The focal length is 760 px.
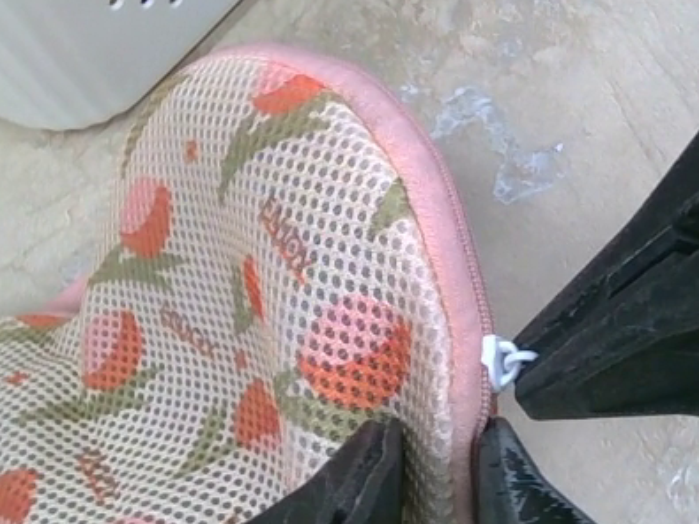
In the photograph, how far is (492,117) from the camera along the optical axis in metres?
0.315

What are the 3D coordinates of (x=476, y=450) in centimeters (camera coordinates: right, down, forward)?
(2.2, 3.2, 12.8)

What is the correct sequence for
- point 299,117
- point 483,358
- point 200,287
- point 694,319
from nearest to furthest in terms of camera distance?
1. point 694,319
2. point 483,358
3. point 299,117
4. point 200,287

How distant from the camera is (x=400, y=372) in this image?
145 millimetres

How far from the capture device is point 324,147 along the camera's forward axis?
6.43 inches

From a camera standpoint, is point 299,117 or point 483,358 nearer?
point 483,358

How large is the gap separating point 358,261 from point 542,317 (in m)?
0.040

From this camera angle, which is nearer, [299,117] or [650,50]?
[299,117]

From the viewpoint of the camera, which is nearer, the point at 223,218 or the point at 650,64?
the point at 223,218

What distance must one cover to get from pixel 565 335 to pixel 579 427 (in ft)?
0.546

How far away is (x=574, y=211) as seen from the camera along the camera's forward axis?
29.9 cm

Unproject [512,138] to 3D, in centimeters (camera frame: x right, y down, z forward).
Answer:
(6.8, -5.1, 31.1)

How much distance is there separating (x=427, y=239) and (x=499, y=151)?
0.180 m

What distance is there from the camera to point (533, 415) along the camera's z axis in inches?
5.21

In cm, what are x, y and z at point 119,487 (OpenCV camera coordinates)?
(-6.3, 6.3, 22.2)

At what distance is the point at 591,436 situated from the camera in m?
0.270

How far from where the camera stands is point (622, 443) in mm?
268

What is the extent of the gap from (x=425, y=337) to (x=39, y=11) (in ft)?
0.592

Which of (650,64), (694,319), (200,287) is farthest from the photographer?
(650,64)

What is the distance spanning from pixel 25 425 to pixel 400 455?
0.499ft

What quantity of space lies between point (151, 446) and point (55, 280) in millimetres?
104

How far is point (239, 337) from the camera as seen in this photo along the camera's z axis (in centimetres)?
21.0

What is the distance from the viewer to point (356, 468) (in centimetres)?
11.2
